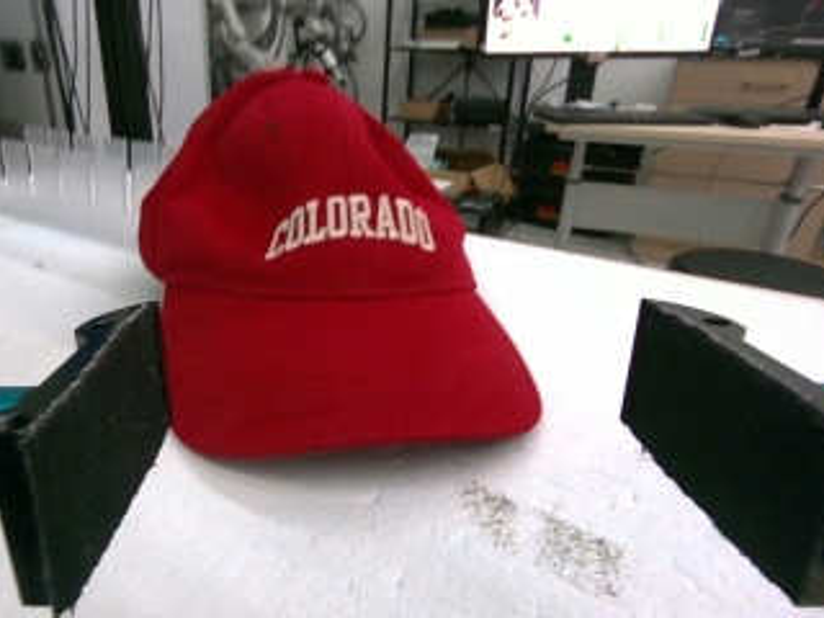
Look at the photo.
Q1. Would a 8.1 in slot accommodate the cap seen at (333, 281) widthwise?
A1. yes

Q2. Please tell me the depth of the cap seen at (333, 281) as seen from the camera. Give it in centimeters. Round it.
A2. about 23 cm

